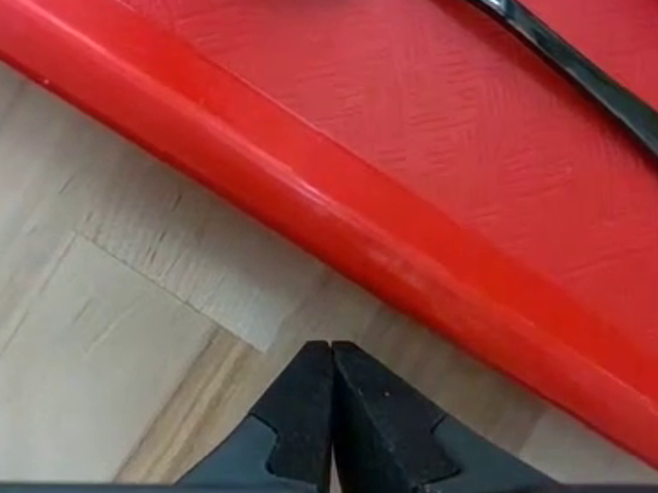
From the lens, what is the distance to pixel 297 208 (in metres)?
0.097

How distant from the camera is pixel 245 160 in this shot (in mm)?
95

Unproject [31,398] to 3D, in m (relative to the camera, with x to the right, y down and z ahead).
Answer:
(-0.054, 0.028, 0.099)

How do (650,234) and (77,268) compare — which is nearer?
(77,268)

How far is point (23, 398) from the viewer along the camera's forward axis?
0.099m

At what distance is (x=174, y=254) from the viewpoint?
10.4 cm

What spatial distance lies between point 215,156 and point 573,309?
7.7cm

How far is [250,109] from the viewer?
102mm

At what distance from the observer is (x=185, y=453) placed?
0.344 ft

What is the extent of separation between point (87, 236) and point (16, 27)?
0.036 meters

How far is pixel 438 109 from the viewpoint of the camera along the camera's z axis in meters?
0.114

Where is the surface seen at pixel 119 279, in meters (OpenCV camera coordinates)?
(-0.038, 0.006, 0.102)

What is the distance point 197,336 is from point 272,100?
0.151 feet

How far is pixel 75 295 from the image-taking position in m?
0.101

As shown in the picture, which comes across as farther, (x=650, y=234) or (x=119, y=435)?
(x=650, y=234)

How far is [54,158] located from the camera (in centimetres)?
10.0

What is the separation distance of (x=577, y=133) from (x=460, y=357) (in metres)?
0.050

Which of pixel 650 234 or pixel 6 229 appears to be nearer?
pixel 6 229

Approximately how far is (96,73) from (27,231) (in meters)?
0.031

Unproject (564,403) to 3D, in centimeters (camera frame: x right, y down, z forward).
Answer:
(4.4, 3.0, 11.1)

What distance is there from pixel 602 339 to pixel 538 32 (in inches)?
2.40
